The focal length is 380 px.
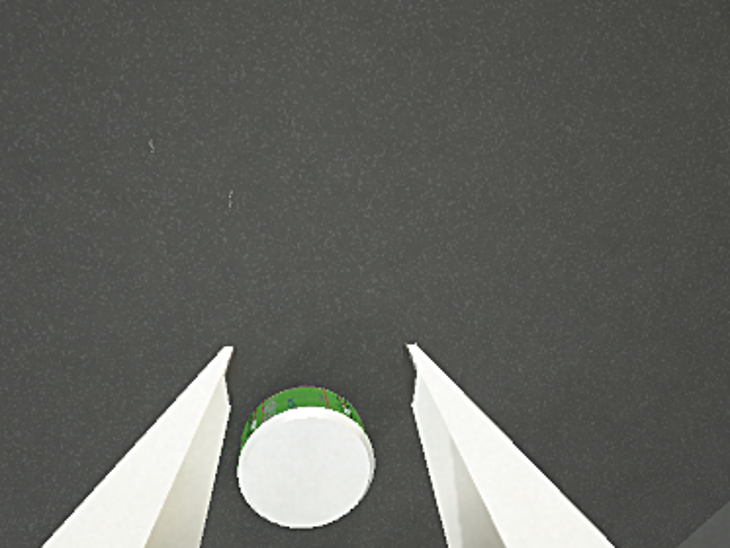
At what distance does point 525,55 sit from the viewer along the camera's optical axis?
248mm

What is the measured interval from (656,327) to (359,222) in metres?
0.234

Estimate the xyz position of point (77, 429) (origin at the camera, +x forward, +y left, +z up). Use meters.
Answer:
(0.218, 0.188, -0.101)

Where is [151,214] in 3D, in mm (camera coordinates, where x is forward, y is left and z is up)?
(209, 127, 35)

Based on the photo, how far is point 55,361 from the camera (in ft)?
0.683

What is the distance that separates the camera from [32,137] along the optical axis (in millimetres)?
187

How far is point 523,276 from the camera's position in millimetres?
275

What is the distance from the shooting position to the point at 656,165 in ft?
0.929

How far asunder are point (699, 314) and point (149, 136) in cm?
39.3

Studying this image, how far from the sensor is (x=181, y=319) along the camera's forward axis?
22.3 cm

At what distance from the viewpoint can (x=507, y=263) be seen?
0.270 metres

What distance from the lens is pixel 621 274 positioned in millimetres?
293
